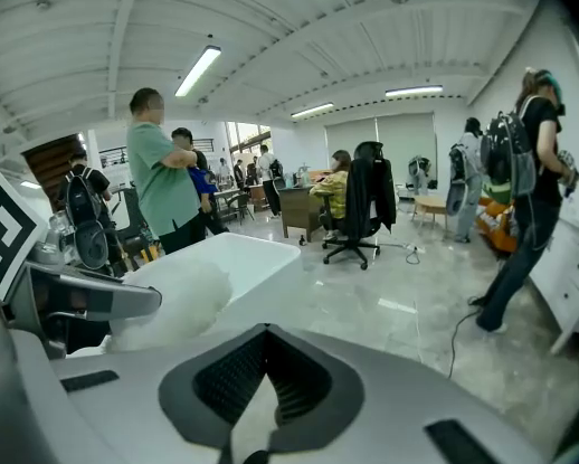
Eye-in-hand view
the bathtub @ (x=241, y=256)–the point at (x=413, y=276) distance - 146 centimeters.
additional distance the point at (x=279, y=94) beyond the bathtub @ (x=241, y=256) - 228 centimeters.
the point at (x=286, y=100) distance from viewpoint - 370 centimeters.
